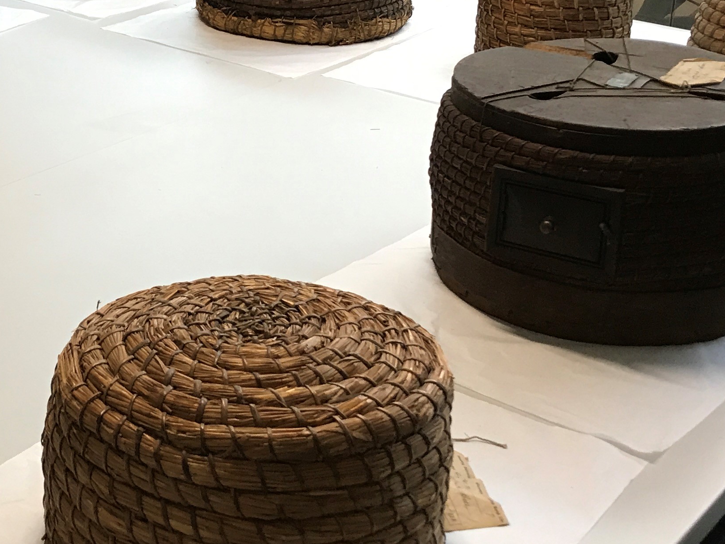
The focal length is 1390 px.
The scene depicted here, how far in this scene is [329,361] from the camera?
0.92 metres

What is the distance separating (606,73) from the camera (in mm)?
1415

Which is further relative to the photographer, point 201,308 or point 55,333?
point 55,333

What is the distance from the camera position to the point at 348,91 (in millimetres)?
2050

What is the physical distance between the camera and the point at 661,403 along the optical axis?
4.15 feet

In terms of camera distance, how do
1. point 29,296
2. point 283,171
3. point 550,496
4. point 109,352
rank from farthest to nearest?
point 283,171 → point 29,296 → point 550,496 → point 109,352

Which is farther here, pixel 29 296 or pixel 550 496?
pixel 29 296

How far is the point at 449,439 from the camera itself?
3.21 ft

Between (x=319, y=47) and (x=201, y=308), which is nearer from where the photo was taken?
(x=201, y=308)

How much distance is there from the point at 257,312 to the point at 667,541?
1.15 feet

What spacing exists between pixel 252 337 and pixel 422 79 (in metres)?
1.23

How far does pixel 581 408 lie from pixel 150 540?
1.59ft

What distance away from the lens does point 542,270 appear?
1.33 metres

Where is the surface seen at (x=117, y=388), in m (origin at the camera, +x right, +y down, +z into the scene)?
(-0.16, 0.08, 0.89)

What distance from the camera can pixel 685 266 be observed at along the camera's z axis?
131 centimetres

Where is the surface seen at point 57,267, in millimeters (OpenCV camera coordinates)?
(-317, -3, 1428)

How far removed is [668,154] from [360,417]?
1.65 ft

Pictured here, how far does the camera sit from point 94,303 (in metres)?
1.36

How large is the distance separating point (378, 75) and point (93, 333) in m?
1.23

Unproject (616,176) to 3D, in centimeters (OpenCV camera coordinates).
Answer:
(22, -8, 126)

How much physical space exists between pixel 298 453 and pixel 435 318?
0.53 metres

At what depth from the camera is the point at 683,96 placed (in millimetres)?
1365

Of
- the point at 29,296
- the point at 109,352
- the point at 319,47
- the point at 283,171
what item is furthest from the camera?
the point at 319,47
